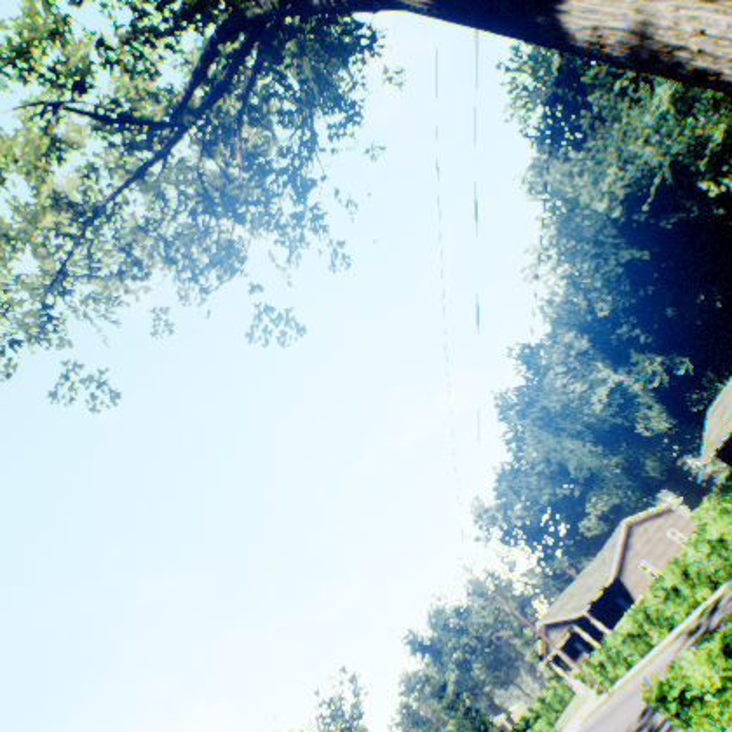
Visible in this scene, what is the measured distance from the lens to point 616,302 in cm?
5474

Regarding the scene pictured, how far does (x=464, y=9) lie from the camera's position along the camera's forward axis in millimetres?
5640

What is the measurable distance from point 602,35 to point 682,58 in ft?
2.21

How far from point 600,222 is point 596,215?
361 cm

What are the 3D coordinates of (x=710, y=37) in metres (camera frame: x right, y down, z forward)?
(2.35, -2.22, 4.25)

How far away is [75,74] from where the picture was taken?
32.9ft

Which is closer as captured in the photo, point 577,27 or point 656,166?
point 577,27

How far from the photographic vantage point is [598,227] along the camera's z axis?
53.5 m

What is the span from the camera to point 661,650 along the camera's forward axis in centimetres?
2914

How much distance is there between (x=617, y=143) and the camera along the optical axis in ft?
164

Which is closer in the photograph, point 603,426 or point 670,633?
point 670,633

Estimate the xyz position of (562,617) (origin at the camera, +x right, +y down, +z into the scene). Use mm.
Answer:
(16105, 21099, 45471)

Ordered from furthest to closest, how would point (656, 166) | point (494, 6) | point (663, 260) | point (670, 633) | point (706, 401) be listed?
point (706, 401)
point (663, 260)
point (656, 166)
point (670, 633)
point (494, 6)

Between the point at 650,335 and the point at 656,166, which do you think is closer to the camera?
the point at 656,166

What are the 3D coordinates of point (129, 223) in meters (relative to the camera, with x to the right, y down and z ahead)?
(-3.92, -2.28, 9.22)

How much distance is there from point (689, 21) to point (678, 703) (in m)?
10.7

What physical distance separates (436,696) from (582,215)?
4971 centimetres

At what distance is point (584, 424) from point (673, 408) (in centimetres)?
1977

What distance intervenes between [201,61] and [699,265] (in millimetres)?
48864

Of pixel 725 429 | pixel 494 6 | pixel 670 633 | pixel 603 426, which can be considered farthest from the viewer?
pixel 603 426

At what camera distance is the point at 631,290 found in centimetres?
5269

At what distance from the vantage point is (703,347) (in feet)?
186

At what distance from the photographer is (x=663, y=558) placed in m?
48.4
